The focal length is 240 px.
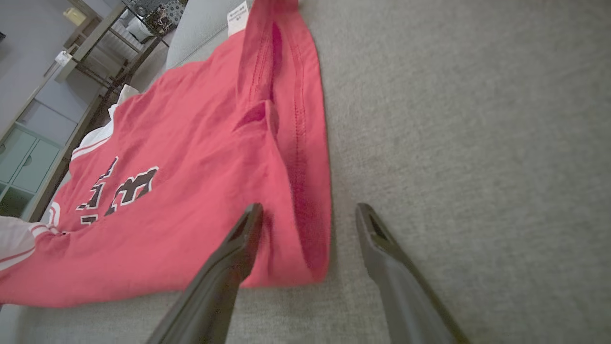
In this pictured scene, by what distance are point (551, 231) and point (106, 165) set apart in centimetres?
35.3

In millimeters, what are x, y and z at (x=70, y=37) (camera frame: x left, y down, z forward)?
(2136, -1388, 1998)

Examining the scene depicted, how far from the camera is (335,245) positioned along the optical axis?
0.102m

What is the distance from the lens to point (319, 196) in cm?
11.2

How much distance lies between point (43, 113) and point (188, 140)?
2472 mm

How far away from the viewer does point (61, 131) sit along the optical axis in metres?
1.766

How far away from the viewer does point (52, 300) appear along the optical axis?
0.187 m

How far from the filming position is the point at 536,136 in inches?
3.18

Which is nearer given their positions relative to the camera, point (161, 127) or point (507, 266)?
point (507, 266)

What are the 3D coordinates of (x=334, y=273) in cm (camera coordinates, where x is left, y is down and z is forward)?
(-1.2, 3.5, 9.9)

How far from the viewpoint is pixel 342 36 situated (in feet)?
0.492

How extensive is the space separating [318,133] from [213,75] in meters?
0.136

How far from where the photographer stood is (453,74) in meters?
0.104

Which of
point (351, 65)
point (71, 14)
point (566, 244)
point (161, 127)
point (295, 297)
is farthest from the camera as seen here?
point (71, 14)

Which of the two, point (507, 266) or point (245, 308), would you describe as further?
point (245, 308)

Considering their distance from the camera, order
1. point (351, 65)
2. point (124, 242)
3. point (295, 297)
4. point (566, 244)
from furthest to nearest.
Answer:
1. point (124, 242)
2. point (351, 65)
3. point (295, 297)
4. point (566, 244)

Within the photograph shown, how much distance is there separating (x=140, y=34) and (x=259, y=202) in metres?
3.659

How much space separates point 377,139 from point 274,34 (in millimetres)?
121

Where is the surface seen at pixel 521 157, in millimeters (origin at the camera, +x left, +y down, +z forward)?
(-76, -12, 81)

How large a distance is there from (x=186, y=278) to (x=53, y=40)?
3.295 m

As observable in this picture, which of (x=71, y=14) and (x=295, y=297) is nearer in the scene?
(x=295, y=297)

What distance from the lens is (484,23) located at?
0.106 metres

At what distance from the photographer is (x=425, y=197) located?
0.092 metres
